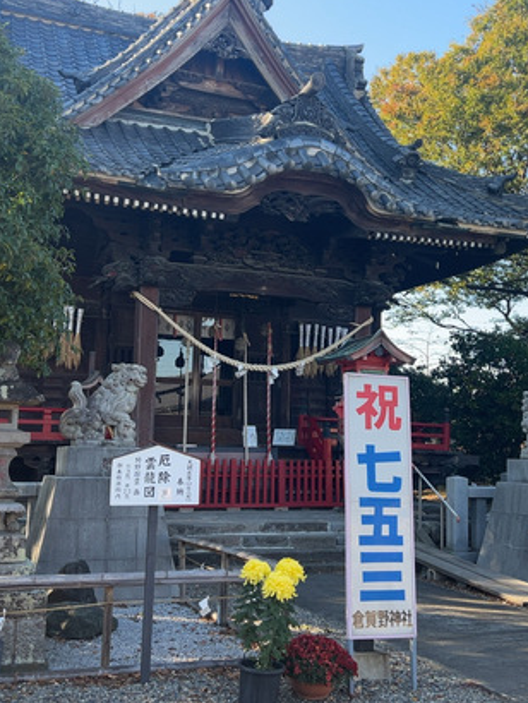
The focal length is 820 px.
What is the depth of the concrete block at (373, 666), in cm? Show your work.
Edge pixels: (352, 656), (388, 656)
Physical span ≈ 29.6 cm
Span in pixels = 388 − 352 = 36 px
Depth = focal length × physical span / span in pixels = 820 × 29.6 / 36 = 674.2 cm
